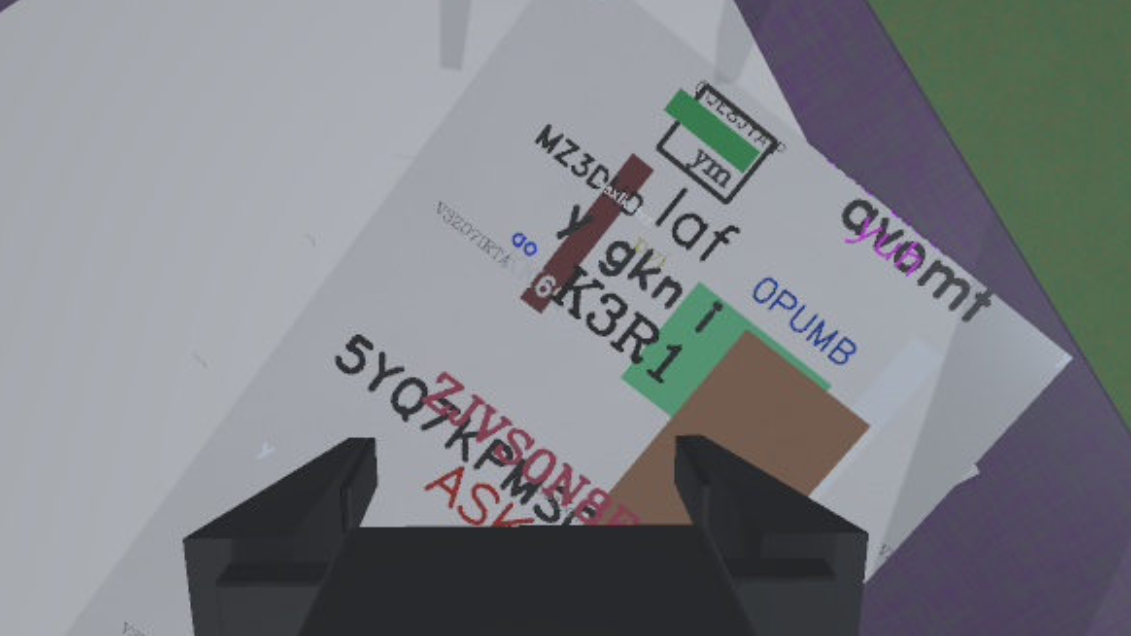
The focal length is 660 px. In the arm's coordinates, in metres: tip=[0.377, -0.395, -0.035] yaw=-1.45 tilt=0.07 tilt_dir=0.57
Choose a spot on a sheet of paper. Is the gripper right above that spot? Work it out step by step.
Sheet of paper: pixel (597, 331)
Spot straight below the gripper: (530, 390)
Offset right in the picture ≈ 0.023 m
Offset up in the picture ≈ 0.020 m
Picture right, in the arm's axes = (cos(yaw), sin(yaw)) = (cos(-1.45), sin(-1.45)) = (0.121, -0.993)
Picture up, in the arm's axes = (-sin(yaw), cos(yaw)) = (0.993, 0.121)
Move = offset right · picture right + offset up · picture up = 0.023 · (0.121, -0.993) + 0.020 · (0.993, 0.121) = (0.023, -0.020) m
New position = tip + move = (0.377, -0.395) + (0.023, -0.020) = (0.400, -0.415) m
Length of the move = √(0.023² + (-0.020)²) = 0.030 m
Lined up (within 0.02 m)? 0.030 ≥ 0.02, so no
